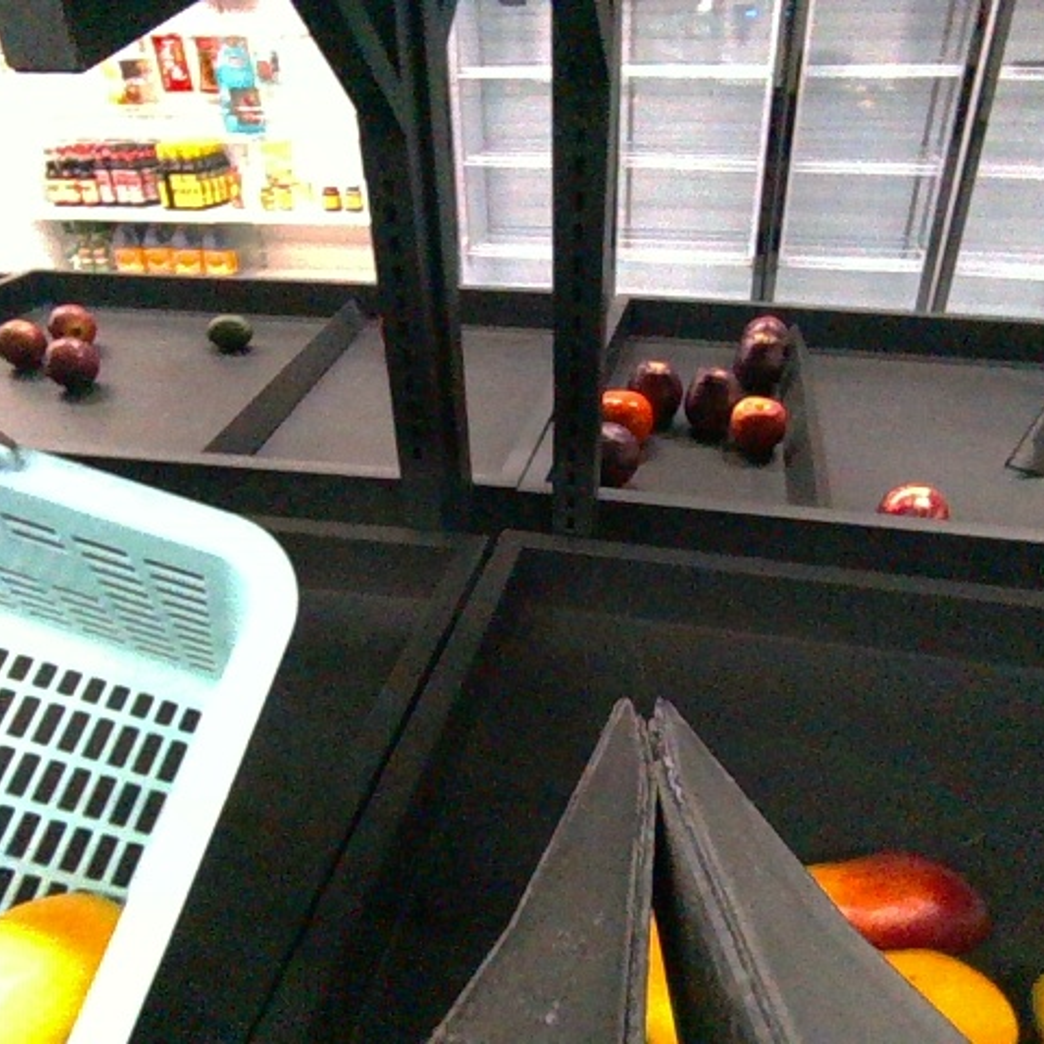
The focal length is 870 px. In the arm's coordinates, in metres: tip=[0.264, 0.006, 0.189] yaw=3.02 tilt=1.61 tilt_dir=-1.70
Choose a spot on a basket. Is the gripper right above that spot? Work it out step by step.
Basket: pixel (53, 631)
Where the gripper would land: (621, 726)
Error right in the image ~ -0.277 m
Error up in the image ~ 0.297 m
Image right, in the arm's axes = (cos(yaw), sin(yaw)) = (cos(3.02), sin(3.02)) = (-0.993, 0.121)
Image up, in the arm's axes = (-sin(yaw), cos(yaw)) = (-0.121, -0.993)
Move = error right * image right + error up * image up = -0.277 * (-0.993, 0.121) + 0.297 * (-0.121, -0.993) = (0.239, -0.328) m
New position = tip + move = (0.264, 0.006) + (0.239, -0.328) = (0.503, -0.322) m
Distance to move = sqrt(0.239**2 + (-0.328)**2) = 0.406 m
Lined up (within 0.02 m)? 0.406 >= 0.02, so no
